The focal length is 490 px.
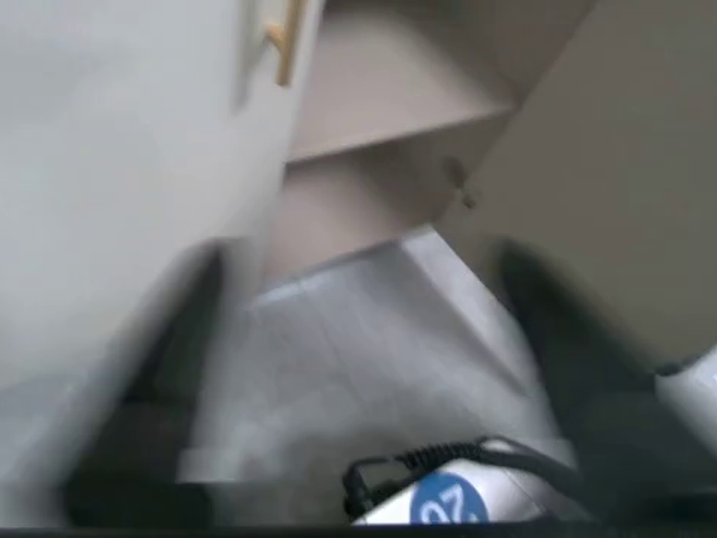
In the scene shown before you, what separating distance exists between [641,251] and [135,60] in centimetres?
60.5

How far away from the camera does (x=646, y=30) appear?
1.758 ft

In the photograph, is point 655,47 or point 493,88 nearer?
point 655,47

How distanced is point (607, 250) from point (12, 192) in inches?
26.19

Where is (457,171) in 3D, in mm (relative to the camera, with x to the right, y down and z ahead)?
(164, -163, 821)

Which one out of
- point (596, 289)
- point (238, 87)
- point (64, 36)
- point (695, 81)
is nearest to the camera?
point (64, 36)

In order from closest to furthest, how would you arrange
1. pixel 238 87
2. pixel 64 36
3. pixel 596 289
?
pixel 64 36
pixel 238 87
pixel 596 289

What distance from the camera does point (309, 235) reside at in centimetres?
83.3

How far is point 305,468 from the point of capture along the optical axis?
2.490 feet

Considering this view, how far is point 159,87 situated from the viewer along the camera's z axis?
32.8 centimetres

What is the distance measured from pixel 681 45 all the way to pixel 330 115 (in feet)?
1.234

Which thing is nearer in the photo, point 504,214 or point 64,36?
point 64,36

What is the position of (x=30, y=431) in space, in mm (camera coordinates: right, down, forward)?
(-460, 227, 645)

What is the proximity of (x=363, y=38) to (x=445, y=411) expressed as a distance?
640mm

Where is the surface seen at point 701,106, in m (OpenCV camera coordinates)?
(0.354, -0.168, 0.520)

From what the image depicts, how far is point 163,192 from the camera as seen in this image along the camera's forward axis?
42.4 cm

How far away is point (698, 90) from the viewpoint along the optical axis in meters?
0.519

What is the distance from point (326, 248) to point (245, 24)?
1.704ft

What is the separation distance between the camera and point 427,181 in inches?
35.15

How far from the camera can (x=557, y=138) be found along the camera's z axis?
0.658m

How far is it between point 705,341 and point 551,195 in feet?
0.849

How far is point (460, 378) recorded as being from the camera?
92.9 cm

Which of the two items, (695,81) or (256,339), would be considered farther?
(256,339)
